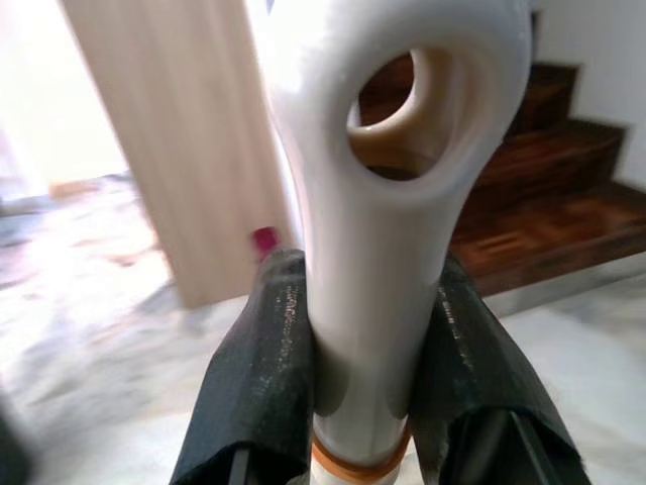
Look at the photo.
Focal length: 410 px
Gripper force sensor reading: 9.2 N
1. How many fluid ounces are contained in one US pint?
16 US fluid ounces
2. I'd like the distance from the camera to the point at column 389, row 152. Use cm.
Around 6.8 cm.
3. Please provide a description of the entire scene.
A glossy white cylindrical object with a hole through its rounded upper end is positioned between two dark gripper fingers. Behind it, the blurred background shows a pale floor, a light wood-toned panel and dark reddish-brown wooden steps. Bright light enters from the left side.
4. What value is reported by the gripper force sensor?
The gripper force sensor reports 9.2 N.
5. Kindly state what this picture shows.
The picture shows a robotic or hand-held gripper with dark fingers around a white, rounded object with a hole near its top, in an indoor space.
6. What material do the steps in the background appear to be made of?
The steps appear to be made of wood.
